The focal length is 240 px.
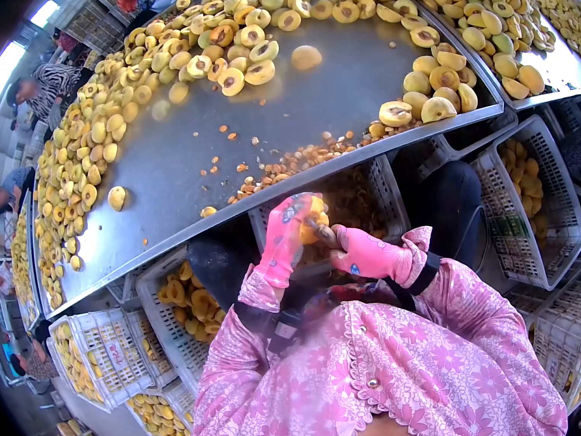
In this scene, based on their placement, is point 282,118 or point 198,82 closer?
point 282,118

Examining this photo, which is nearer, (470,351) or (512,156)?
(470,351)

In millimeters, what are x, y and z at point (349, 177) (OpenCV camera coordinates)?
(206, -144, 800)

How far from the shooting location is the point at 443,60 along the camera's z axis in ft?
1.097

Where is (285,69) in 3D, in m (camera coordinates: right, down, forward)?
(-0.023, -0.373, 0.504)

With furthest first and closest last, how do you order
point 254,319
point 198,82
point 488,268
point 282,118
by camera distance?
point 488,268
point 198,82
point 282,118
point 254,319

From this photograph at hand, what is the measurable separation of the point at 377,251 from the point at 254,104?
16.20 inches

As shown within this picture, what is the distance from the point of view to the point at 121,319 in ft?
2.230

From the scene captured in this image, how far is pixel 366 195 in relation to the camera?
28.76 inches

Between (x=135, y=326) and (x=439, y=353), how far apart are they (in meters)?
1.008

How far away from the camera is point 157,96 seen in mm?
612

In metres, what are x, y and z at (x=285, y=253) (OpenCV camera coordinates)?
(-0.006, 0.047, 0.311)

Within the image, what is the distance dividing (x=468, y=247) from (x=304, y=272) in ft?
1.164

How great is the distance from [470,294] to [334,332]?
19.7 cm

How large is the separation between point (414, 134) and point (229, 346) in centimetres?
44.4

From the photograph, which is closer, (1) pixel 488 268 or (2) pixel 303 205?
(2) pixel 303 205

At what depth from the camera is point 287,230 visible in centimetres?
30.8

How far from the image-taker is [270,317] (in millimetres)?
316

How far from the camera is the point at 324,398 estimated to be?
0.559 ft

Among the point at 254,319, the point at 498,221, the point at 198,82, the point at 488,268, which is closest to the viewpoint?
the point at 254,319

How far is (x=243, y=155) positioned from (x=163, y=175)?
0.239 m

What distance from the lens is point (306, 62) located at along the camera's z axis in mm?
445

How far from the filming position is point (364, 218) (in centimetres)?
71.4
